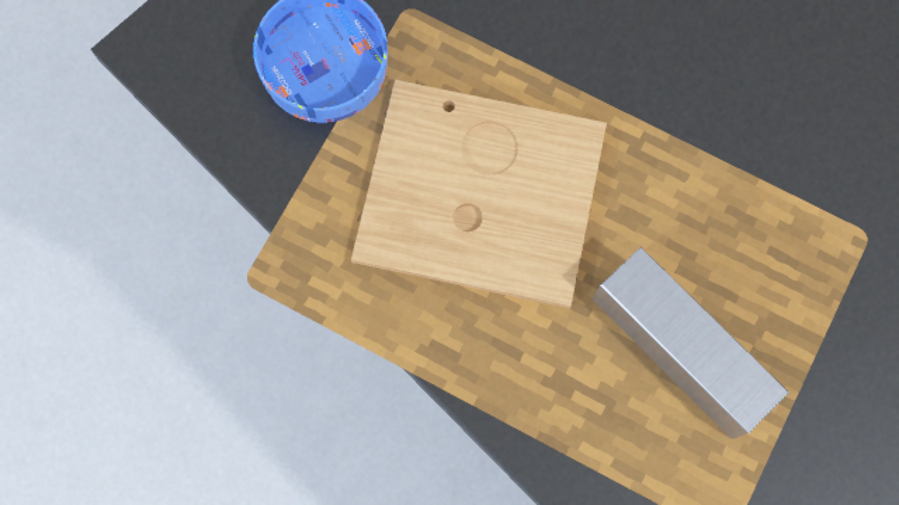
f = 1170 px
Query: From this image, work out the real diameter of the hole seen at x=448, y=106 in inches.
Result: 0.4 inches
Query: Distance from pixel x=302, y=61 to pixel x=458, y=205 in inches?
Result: 7.6 inches
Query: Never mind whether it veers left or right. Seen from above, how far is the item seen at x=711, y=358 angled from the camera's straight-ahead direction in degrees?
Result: 45°
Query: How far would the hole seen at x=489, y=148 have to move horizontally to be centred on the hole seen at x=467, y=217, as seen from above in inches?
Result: 2.6 inches
